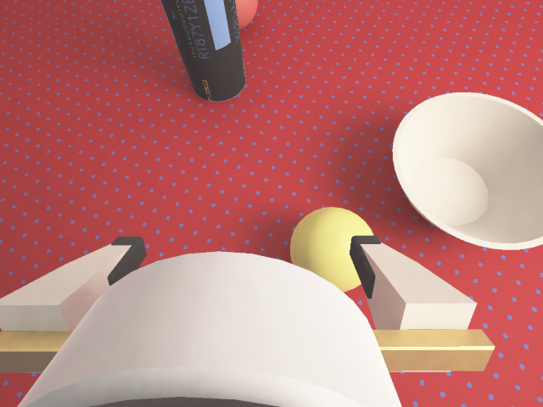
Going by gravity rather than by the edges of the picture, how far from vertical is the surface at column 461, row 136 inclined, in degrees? 32°
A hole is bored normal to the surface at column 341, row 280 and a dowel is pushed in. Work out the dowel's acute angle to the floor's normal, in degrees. 55°
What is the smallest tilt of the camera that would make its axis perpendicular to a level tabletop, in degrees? 22°
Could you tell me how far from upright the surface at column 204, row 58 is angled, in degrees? 0°
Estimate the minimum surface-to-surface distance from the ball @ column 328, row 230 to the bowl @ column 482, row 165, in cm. 3.1 cm
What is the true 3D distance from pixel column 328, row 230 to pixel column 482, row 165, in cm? 16.0 cm
